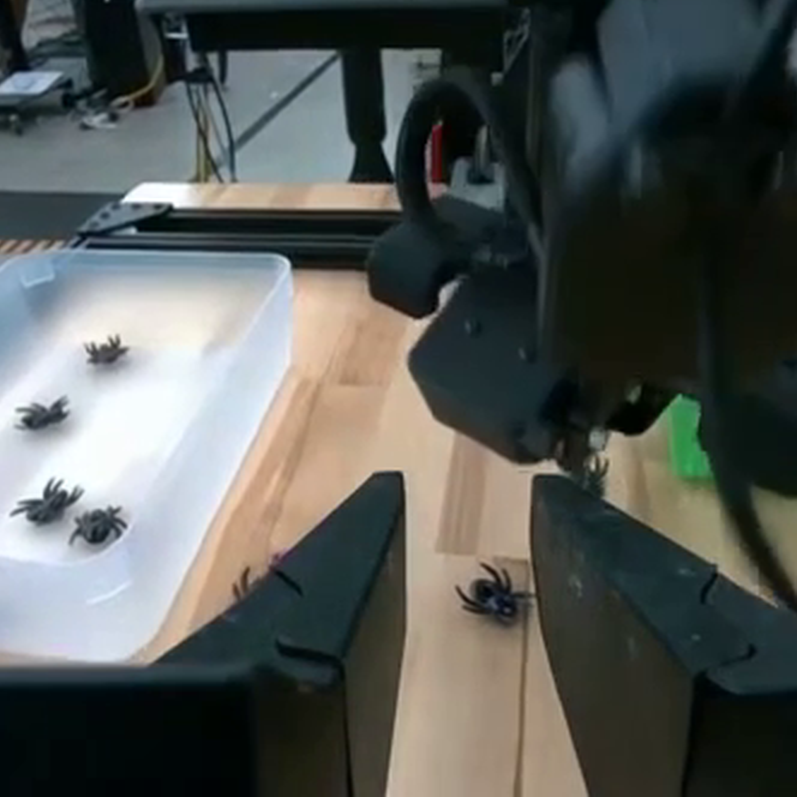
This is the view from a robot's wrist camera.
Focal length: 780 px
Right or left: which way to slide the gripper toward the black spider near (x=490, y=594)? right
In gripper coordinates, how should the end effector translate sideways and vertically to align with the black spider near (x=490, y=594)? 2.8 cm to the right, 14.7 cm down
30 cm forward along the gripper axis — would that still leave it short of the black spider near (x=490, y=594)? no
